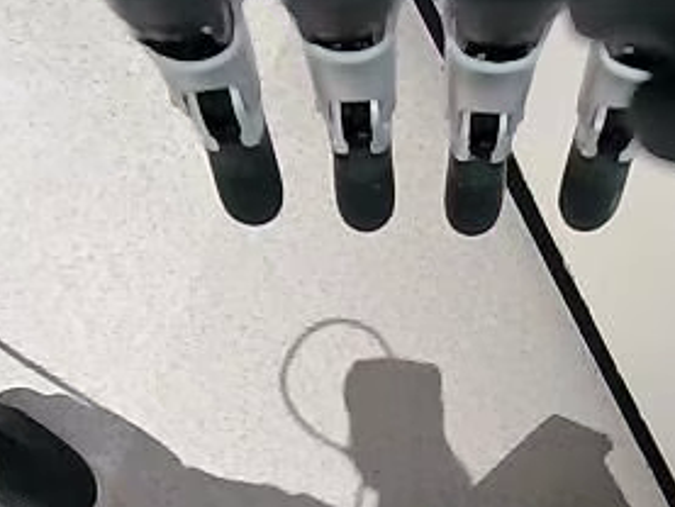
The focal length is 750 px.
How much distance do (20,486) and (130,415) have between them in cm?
10.4

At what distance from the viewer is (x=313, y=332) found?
724 millimetres

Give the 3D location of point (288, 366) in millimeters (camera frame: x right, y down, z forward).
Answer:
(-47, 107, 712)

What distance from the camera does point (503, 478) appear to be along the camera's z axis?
2.521 feet

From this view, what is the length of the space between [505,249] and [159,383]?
0.379m

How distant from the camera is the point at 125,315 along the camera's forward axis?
668 millimetres

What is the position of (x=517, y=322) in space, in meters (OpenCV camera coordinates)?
(0.193, 0.072, 0.791)

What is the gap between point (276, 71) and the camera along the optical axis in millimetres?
745

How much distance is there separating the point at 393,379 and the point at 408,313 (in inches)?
2.69

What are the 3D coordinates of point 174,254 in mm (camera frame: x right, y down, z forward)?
(-140, 5, 686)

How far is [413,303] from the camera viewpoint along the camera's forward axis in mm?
762

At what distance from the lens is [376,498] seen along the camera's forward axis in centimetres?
72.4

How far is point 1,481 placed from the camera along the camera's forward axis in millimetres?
590

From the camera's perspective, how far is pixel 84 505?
0.625 metres

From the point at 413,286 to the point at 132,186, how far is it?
0.273 metres

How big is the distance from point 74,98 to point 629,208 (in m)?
0.479

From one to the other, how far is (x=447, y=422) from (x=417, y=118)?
0.305 m

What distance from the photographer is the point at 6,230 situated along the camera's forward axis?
645mm
